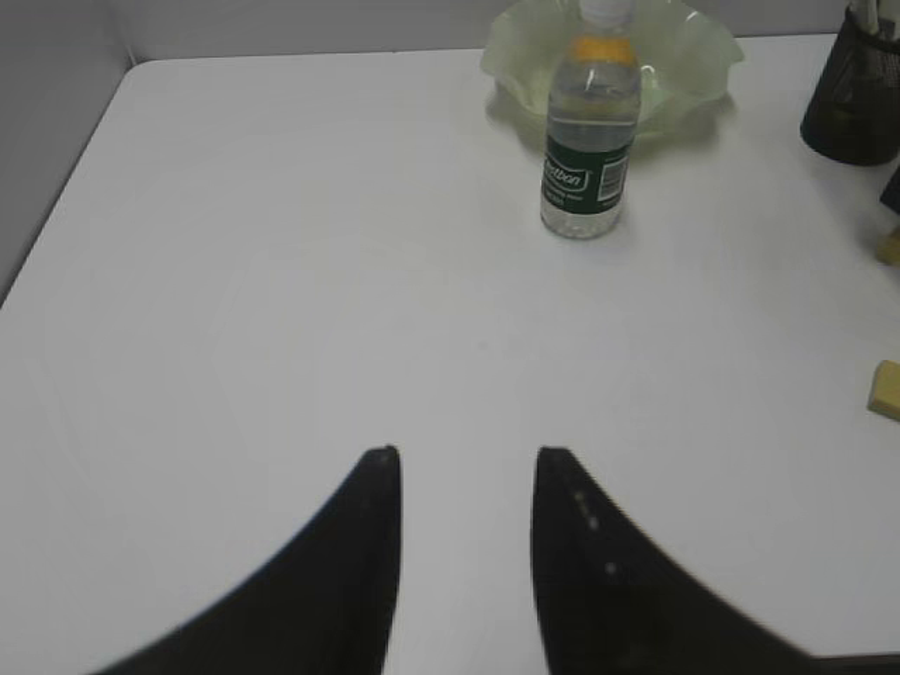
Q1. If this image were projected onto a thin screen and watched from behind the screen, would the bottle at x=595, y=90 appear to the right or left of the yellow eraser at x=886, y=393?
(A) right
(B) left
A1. A

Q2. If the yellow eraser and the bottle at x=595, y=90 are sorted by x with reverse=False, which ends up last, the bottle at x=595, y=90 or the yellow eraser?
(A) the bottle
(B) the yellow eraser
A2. B

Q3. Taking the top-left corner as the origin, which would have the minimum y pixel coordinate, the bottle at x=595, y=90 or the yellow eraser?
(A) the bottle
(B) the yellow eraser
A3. A

